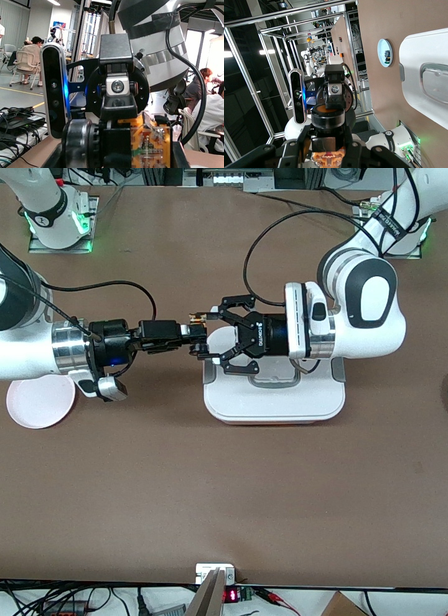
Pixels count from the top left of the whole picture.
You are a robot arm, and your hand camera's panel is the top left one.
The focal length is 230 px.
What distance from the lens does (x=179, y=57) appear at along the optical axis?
1.186ft

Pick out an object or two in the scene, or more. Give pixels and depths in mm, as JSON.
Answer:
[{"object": "switch", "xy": [147, 148], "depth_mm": 160}]

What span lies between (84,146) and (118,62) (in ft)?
0.245

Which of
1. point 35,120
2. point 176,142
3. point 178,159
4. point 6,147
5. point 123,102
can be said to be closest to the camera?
point 178,159

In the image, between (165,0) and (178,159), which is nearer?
(178,159)

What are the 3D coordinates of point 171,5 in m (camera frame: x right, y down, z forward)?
(0.100, -0.133, 0.372)

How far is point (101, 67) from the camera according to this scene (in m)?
0.202

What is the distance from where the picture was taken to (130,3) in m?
0.386

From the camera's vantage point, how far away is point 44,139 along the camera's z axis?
1.233 metres

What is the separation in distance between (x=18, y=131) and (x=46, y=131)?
0.556 ft

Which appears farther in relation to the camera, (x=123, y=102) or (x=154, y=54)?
(x=154, y=54)

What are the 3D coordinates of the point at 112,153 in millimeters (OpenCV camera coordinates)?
(0, 48, 164)

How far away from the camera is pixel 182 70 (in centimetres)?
38.6

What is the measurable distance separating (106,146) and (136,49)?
24.8 cm

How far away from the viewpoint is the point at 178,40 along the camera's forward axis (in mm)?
378

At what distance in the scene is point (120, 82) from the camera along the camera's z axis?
0.618 ft

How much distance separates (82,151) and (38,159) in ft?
3.100

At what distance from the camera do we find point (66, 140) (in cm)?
16.3
